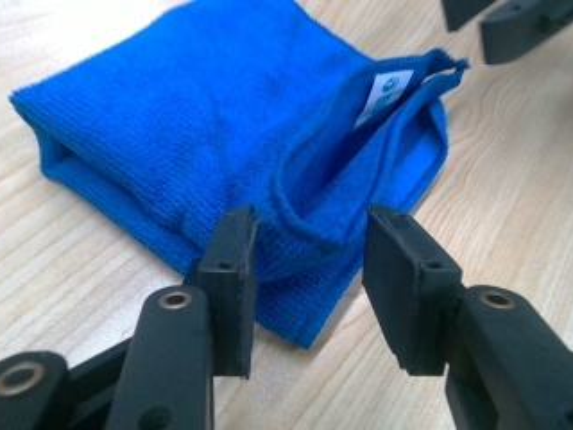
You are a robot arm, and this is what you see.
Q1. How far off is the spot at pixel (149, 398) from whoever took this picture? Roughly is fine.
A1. That's 0.05 meters.

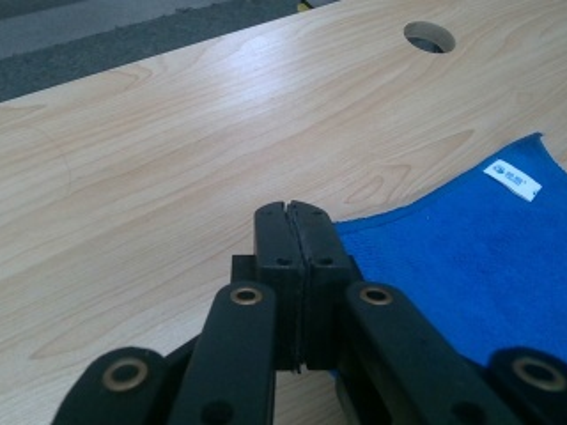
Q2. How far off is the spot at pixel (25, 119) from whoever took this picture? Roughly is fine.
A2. That's 0.25 meters.

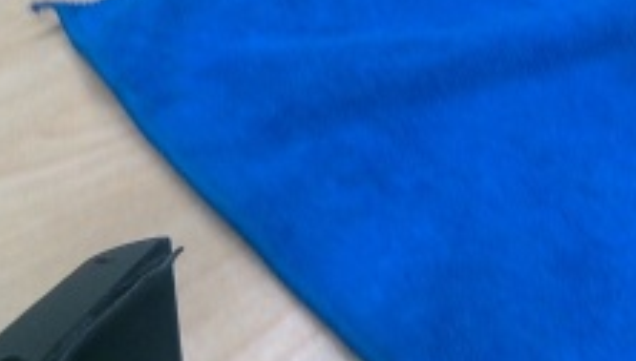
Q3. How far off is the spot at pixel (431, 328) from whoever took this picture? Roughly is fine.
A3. That's 0.16 meters.

